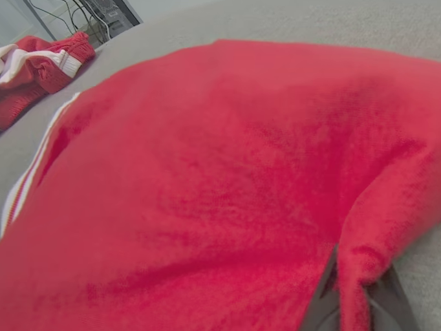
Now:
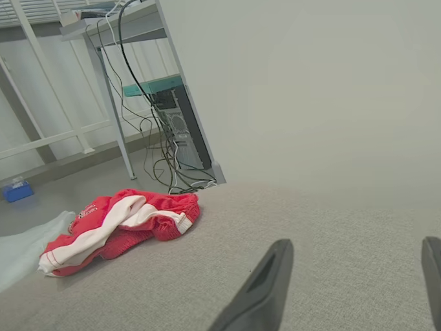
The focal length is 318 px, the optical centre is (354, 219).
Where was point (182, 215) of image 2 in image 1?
[63, 53]
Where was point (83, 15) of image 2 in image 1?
out of view
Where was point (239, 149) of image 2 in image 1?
out of view
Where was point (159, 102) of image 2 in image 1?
out of view
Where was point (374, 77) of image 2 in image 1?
out of view
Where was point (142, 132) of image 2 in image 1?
[76, 28]
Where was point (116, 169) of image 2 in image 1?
hidden
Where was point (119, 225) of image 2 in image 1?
out of view
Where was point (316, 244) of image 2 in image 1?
[216, 30]
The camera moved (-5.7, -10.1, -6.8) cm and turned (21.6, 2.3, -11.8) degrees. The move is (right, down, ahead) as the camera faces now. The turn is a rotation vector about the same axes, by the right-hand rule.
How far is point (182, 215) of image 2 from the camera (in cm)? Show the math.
Same point in image 1: (63, 53)
Lens distortion: too large to triangulate
Estimated depth ≈ 42.8 cm
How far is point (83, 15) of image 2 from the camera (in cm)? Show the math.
Same point in image 1: out of view, so can't triangulate
Estimated depth ≈ 105.2 cm
